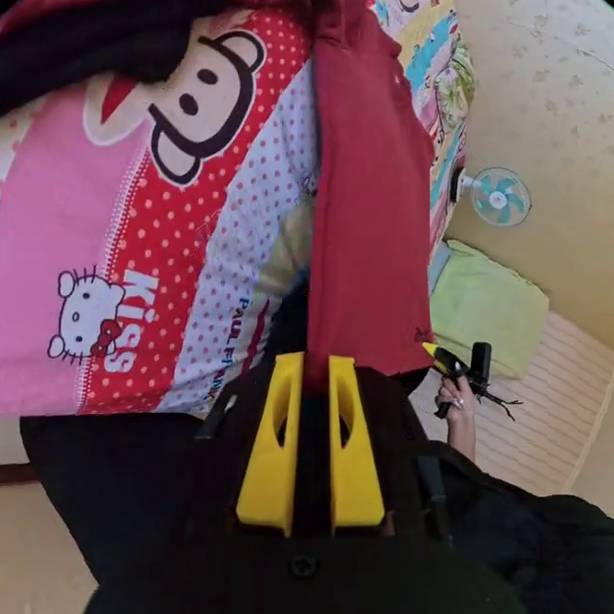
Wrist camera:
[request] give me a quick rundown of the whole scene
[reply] A wrist or hand-held camera looks over a bed with a colorful cartoon-print cover, with a red garment and some black fabric lying on it. Past the bed there's a small fan with blue blades and a light green padded item by a patterned wall. A hand holding a second yellow-tipped black gripper comes in from the right.
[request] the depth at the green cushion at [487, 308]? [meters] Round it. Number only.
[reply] 2.6
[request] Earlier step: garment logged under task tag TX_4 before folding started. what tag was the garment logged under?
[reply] The garment was logged under TX_4.
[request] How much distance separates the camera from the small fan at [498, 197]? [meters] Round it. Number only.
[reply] 1.5
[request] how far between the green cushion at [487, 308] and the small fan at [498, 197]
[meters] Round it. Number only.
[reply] 1.5
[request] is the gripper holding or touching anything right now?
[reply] The yellow jaws are right at the edge of the red cloth, but I can't tell if they have a grip on it.
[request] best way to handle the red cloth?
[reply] Pinch an edge and lift slowly.
